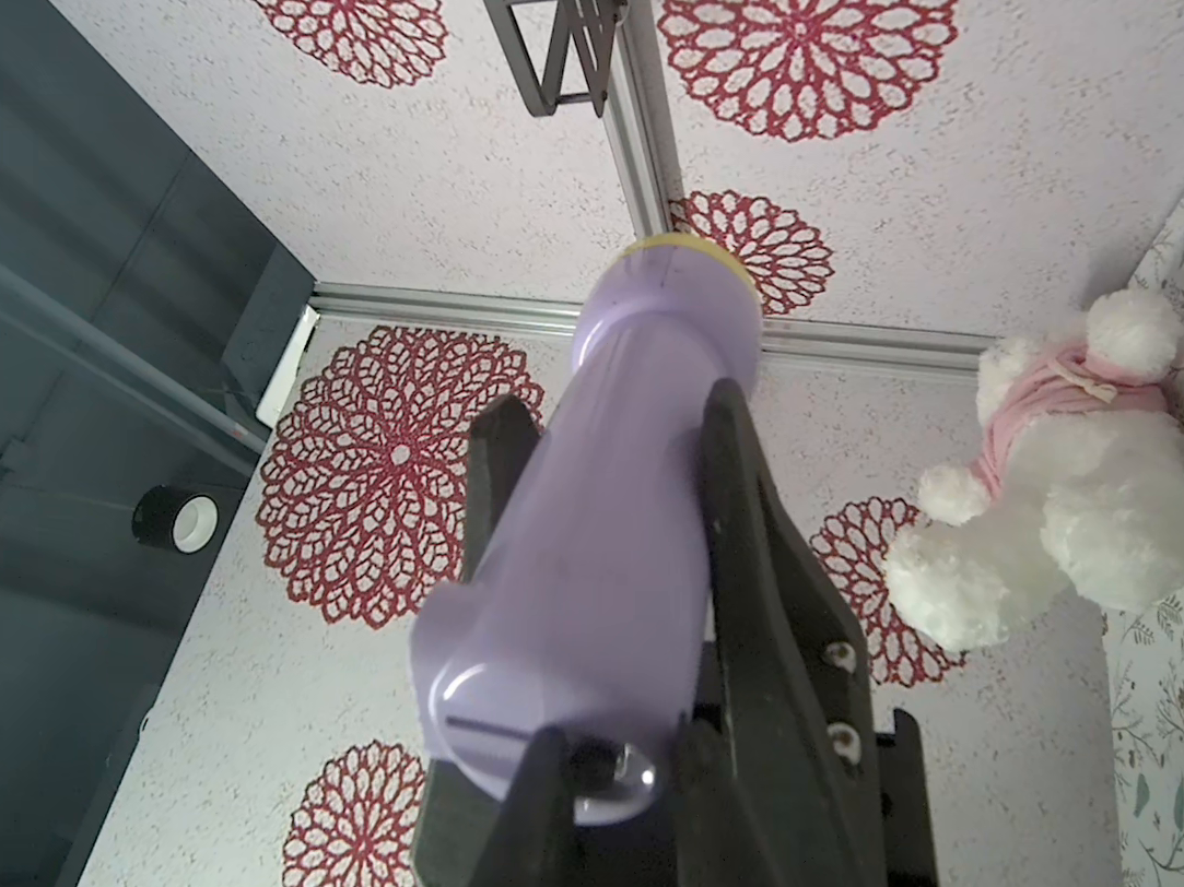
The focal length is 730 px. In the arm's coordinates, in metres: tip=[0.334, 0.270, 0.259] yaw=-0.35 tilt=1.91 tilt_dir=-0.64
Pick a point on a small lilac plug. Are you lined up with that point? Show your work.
Small lilac plug: at (623, 780)
Going straight down, the gripper lands at: (631, 773)
Gap right in the picture ≈ -0.004 m
Gap up in the picture ≈ -0.003 m
Picture right, in the arm's axes = (cos(yaw), sin(yaw)) = (cos(-0.35), sin(-0.35)) = (0.939, -0.343)
Picture up, in the arm's axes = (-sin(yaw), cos(yaw)) = (0.343, 0.939)
Move = gap right × picture right + gap up × picture up = -0.004 × (0.939, -0.343) + (-0.003) × (0.343, 0.939) = (-0.005, -0.001) m
New position = tip + move = (0.334, 0.270) + (-0.005, -0.001) = (0.329, 0.269) m
Length of the move = √((-0.005)² + (-0.001)²) = 0.005 m
Lined up (within 0.02 m)? 0.005 < 0.02, so yes
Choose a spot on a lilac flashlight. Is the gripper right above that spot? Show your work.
Lilac flashlight: at (605, 507)
Going straight down, the gripper lands at: (631, 773)
Gap right in the picture ≈ 0.018 m, after correcting for the viewing angle (in raw pixels, the point is left of the landing spot)
Gap up in the picture ≈ -0.025 m, after correcting for the viewing angle (in raw pixels, the point is above the landing spot)
Picture right, in the arm's axes = (cos(yaw), sin(yaw)) = (cos(-0.35), sin(-0.35)) = (0.939, -0.343)
Picture up, in the arm's axes = (-sin(yaw), cos(yaw)) = (0.343, 0.939)
Move = gap right × picture right + gap up × picture up = 0.018 × (0.939, -0.343) + (-0.025) × (0.343, 0.939) = (0.008, -0.030) m
New position = tip + move = (0.334, 0.270) + (0.008, -0.030) = (0.342, 0.240) m
Length of the move = √(0.008² + (-0.030)²) = 0.031 m
Lined up (within 0.02 m)? 0.031 ≥ 0.02, so no
